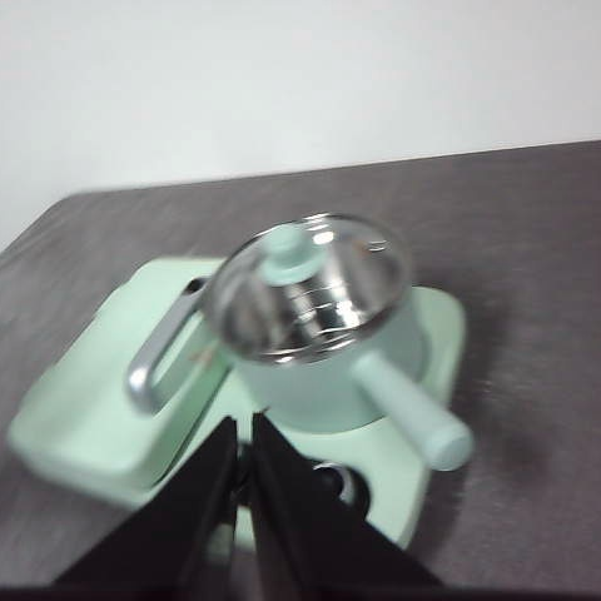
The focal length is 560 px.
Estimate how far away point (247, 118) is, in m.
0.842
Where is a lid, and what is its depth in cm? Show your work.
Location: (308, 288)
Edges: (217, 333), (401, 241)
Apparent size = sqrt((401 - 217)^2 + (333 - 241)^2) = 206 px
Physical size ≈ 15.0 cm
Depth = focal length * physical size / apparent size = 560 * 15.0 / 206 = 40.8 cm
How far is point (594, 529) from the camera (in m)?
0.361
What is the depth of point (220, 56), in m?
0.792
